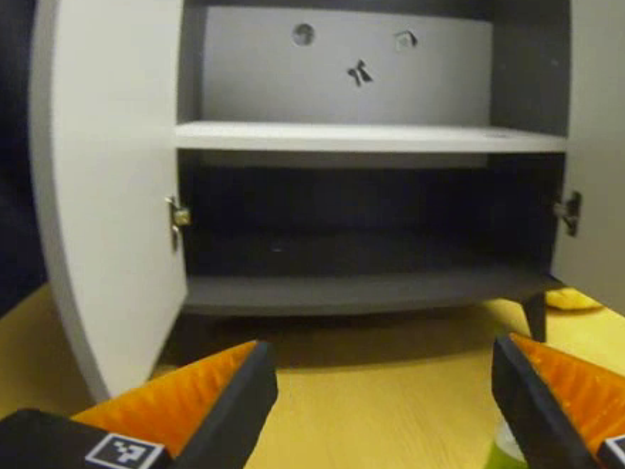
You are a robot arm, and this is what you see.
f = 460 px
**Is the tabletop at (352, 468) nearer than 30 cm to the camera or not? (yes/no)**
No

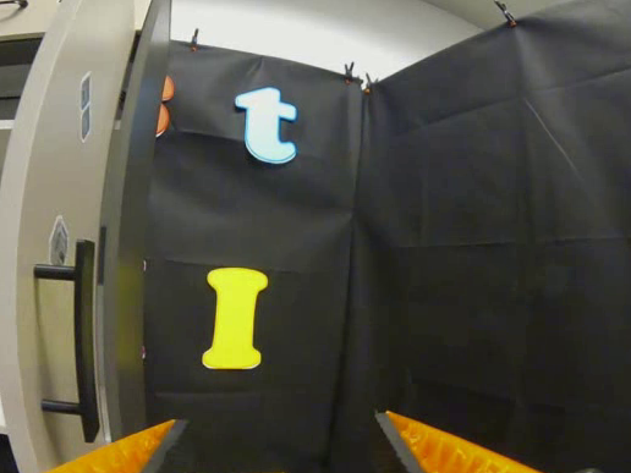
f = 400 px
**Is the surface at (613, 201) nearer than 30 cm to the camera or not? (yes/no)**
No

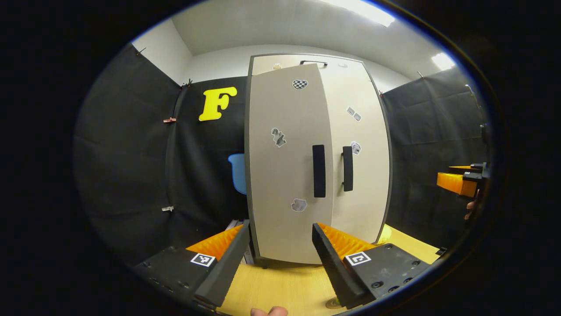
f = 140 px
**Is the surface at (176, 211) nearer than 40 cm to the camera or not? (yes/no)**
No

